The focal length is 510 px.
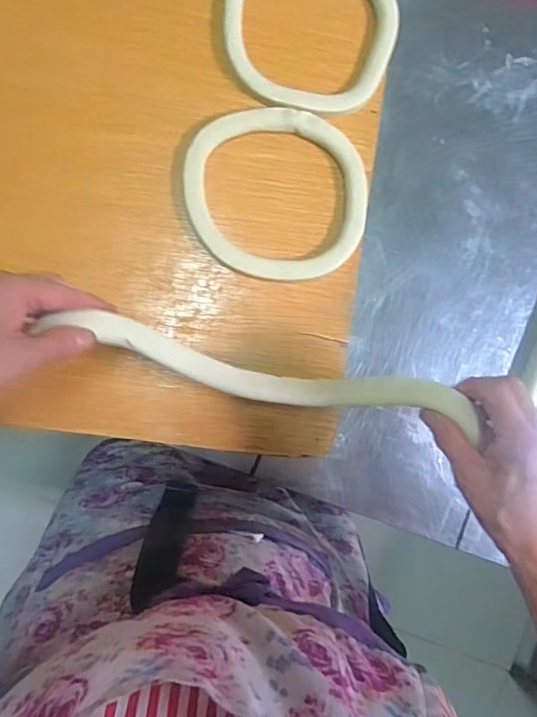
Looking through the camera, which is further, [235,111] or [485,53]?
[485,53]

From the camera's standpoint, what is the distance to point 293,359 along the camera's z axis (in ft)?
1.667

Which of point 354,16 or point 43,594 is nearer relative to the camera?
point 43,594

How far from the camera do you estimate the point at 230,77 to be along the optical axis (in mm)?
497

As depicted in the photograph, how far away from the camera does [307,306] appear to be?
506mm

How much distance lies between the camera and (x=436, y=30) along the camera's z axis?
20.73 inches

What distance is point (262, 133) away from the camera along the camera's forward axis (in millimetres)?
494

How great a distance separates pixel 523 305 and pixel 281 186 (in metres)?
0.289

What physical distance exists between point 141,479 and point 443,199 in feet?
1.507

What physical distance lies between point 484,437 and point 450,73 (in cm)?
39.6

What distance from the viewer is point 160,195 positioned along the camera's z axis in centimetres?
49.5

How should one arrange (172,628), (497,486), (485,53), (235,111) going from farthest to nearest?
1. (485,53)
2. (235,111)
3. (497,486)
4. (172,628)

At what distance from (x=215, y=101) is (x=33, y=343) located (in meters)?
0.317

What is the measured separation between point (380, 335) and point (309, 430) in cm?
12.1

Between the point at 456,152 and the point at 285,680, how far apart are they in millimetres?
510

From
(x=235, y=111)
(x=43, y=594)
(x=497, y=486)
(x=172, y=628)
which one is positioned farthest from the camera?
(x=235, y=111)

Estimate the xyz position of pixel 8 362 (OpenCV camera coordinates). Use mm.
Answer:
(-155, 2, 307)

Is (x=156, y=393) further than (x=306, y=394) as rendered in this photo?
Yes

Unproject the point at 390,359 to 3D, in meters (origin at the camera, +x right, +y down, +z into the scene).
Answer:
(0.126, 0.001, 0.524)

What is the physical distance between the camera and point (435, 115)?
0.529 metres

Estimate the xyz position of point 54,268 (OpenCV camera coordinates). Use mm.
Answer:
(-202, -86, 482)

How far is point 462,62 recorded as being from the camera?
0.530m

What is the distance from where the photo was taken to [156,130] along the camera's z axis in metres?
0.491
